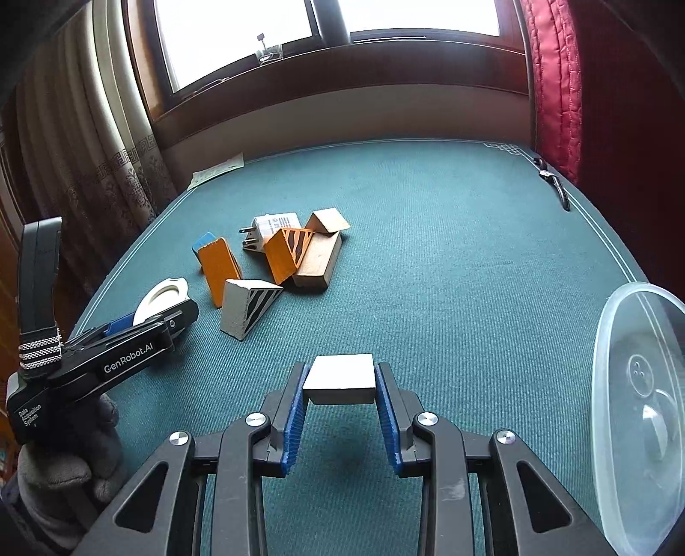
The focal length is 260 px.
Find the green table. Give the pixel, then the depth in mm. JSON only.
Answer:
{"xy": [450, 257], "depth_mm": 208}

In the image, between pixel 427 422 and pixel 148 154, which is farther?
pixel 148 154

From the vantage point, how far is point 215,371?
0.174 m

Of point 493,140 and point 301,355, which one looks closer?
point 301,355

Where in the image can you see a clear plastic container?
(638, 411)

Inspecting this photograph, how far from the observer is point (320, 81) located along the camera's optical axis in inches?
16.93

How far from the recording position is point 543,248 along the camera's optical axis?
0.197 meters

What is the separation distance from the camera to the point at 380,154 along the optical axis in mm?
402

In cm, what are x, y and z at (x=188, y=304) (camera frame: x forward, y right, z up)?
(18.0, -12.1, -0.2)

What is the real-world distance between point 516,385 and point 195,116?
831 mm

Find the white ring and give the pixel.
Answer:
[163, 295]

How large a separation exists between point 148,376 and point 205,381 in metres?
0.071

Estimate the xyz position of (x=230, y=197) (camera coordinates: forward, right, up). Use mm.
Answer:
(391, -193, 175)

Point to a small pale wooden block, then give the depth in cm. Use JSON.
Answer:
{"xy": [341, 379], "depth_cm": 10.8}

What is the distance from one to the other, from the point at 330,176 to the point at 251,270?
20.9 cm

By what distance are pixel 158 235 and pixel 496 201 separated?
0.514m

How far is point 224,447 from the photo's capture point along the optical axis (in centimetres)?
6.2

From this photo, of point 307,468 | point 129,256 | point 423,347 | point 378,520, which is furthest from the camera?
point 129,256

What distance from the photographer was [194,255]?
288 millimetres

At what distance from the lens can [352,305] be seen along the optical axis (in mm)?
193

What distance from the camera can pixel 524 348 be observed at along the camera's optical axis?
0.142 metres
